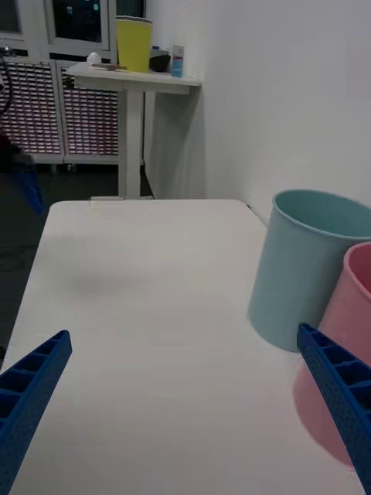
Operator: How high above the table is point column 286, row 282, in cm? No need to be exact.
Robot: approx. 13 centimetres
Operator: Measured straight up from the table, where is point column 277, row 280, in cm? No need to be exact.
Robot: approx. 12 centimetres
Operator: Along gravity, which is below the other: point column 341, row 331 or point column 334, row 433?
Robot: point column 334, row 433
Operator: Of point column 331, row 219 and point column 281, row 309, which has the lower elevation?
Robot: point column 281, row 309
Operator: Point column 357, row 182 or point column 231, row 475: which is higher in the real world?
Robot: point column 357, row 182
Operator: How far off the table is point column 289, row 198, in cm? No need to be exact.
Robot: approx. 21 centimetres
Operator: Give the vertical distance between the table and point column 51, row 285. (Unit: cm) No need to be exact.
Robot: approx. 0 centimetres
